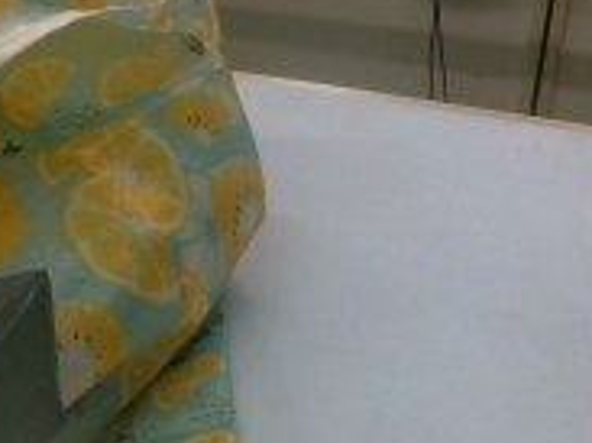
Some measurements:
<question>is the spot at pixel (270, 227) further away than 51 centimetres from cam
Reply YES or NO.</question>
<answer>NO</answer>
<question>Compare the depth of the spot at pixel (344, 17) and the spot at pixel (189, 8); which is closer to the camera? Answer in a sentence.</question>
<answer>The spot at pixel (189, 8) sits closer.</answer>
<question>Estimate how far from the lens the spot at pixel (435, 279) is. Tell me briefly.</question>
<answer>31.8 centimetres from the camera.</answer>
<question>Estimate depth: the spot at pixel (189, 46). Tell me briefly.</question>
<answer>Looks like 24.5 centimetres.</answer>
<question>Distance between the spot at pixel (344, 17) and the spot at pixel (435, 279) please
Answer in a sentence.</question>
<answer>It's about 139.6 centimetres.</answer>
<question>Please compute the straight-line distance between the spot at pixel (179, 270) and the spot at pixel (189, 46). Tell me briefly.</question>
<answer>~7.8 centimetres</answer>
